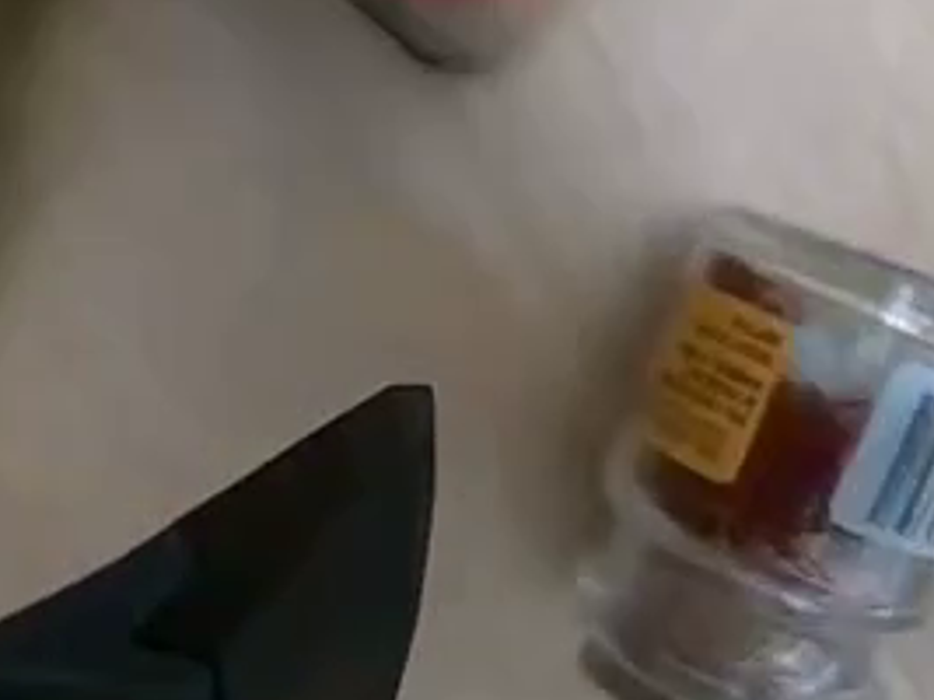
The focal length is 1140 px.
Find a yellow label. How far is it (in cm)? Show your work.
Position in the image: (722, 362)
Opposite edges: (679, 459), (747, 301)
Size in pixels = sqrt((747 - 679)^2 + (459 - 301)^2) = 172 px
Real size ≈ 2.0 cm
Distance = focal length * real size / size in pixels = 1140 * 2.0 / 172 = 13.3 cm
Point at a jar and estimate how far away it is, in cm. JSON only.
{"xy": [774, 554], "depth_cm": 12.6}
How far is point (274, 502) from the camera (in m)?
0.078
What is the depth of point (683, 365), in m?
0.132
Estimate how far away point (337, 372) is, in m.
0.150
